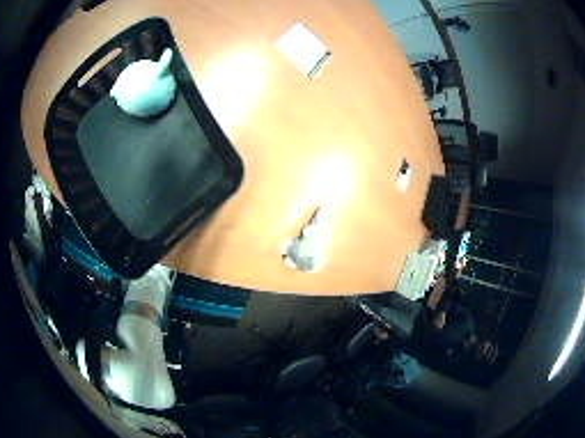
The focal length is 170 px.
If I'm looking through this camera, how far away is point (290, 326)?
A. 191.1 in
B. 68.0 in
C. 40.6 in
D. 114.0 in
B
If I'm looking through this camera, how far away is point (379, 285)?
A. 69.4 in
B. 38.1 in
B
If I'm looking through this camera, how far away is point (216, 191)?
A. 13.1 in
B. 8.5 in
A
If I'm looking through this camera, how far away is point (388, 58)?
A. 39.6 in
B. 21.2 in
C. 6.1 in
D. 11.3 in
B
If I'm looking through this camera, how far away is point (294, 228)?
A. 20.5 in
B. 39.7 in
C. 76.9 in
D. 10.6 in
A
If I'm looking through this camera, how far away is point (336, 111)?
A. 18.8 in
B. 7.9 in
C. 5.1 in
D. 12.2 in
A
